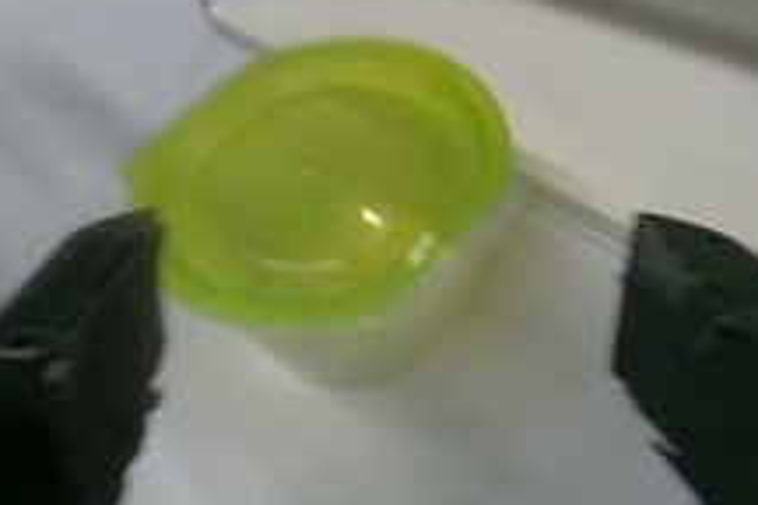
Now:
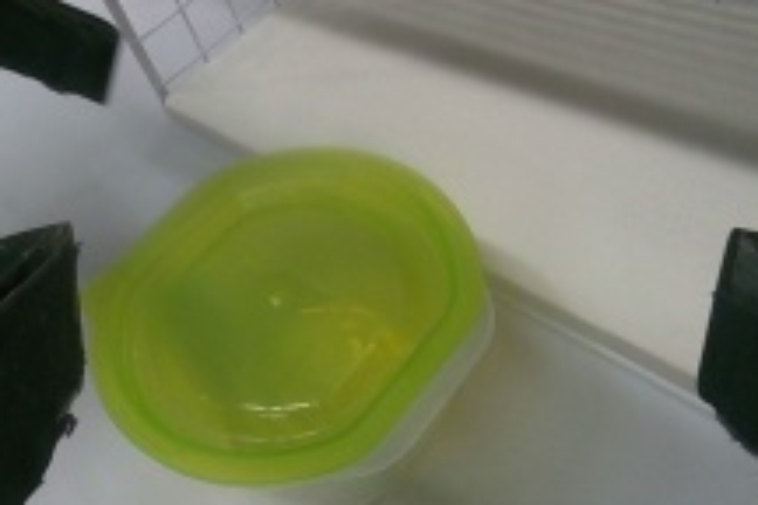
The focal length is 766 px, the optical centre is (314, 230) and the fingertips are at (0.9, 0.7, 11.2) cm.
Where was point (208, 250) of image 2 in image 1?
[248, 127]
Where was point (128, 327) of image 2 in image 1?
[166, 190]
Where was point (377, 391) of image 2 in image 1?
[396, 256]
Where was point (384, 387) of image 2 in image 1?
[403, 254]
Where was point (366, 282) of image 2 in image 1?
[396, 161]
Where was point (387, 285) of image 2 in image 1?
[416, 165]
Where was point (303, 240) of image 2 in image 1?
[338, 121]
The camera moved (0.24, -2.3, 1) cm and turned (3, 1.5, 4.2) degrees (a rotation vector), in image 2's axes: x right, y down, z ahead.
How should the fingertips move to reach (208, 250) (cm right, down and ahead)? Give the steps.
Same point in image 1: (248, 127)
Lens distortion: small
Without the rotation = (248, 127) rotated by (-3, -1.5, -4.2) degrees = (222, 173)
Shift in y = 173 − 250 = -77 px
Pixels from centre = 173 − 230 = -57 px
Depth = (focal length × move down − pixels from centre × move ahead) / shift = (766 × (-2.3) − (-57) × 1) / (-77) = (-1761.8 − (-57)) / (-77) = -1704.8 / (-77) = 22.1 cm
Right of the camera = (x − centre x) × depth / focal length = (208 − 314) × 22.1 / 766 = -3.1 cm
Down from the camera = (y − centre y) × depth / focal length = (250 − 230) × 22.1 / 766 = 0.6 cm
Offset = (right, down, depth) − fingertips = (-3.1, 0.6, 22.1) − (0.9, 0.7, 11.2) = (-4.0, -0.1, 10.9) cm
Would the fingertips close on that exact spot? no
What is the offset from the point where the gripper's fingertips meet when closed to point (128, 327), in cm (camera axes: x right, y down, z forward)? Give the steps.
Same point in image 1: (166, 190)
Lens distortion: small
Without the rotation = (166, 190) rotated by (-3, -1.5, -4.2) degrees = (144, 242)
Shift in y = 242 − 327 = -85 px
Pixels from centre = 242 − 230 = 12 px
Depth = (focal length × move down − pixels from centre × move ahead) / shift = (766 × (-2.3) − 12 × 1) / (-85) = (-1761.8 − 12) / (-85) = -1773.8 / (-85) = 20.9 cm
Right of the camera = (x − centre x) × depth / focal length = (128 − 314) × 20.9 / 766 = -5.1 cm
Down from the camera = (y − centre y) × depth / focal length = (327 − 230) × 20.9 / 766 = 2.6 cm
Offset = (right, down, depth) − fingertips = (-5.1, 2.6, 20.9) − (0.9, 0.7, 11.2) = (-6.0, 1.9, 9.7) cm
Would the fingertips close on that exact spot? no
